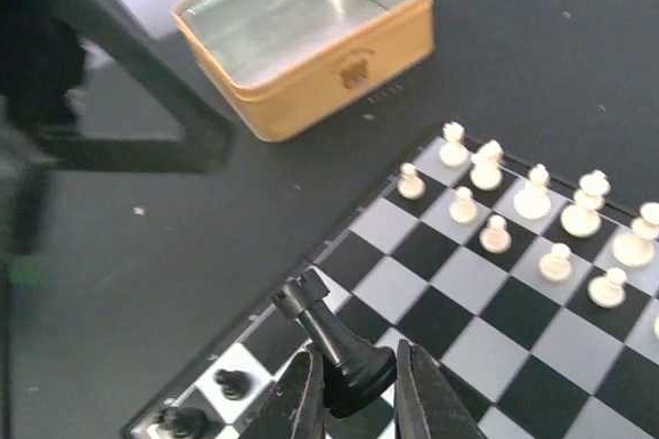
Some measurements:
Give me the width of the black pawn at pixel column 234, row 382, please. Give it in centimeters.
1.8 cm
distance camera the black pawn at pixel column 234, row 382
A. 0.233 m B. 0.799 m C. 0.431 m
A. 0.233 m
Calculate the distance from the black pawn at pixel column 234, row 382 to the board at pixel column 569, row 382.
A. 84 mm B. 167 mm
B. 167 mm
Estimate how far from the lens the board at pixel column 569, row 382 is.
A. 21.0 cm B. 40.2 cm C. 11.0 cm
A. 21.0 cm
